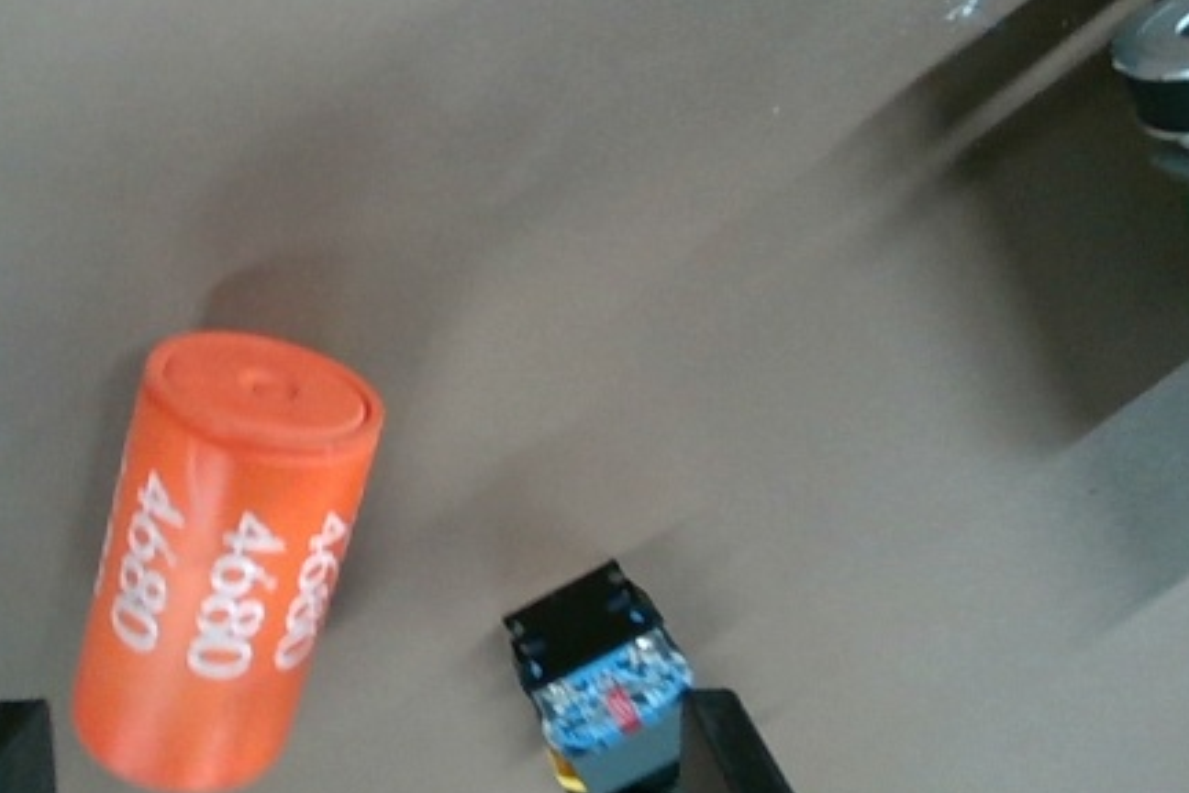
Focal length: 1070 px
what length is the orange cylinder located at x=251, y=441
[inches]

3.5

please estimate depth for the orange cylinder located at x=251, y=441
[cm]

18.7

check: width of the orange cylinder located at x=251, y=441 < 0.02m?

no

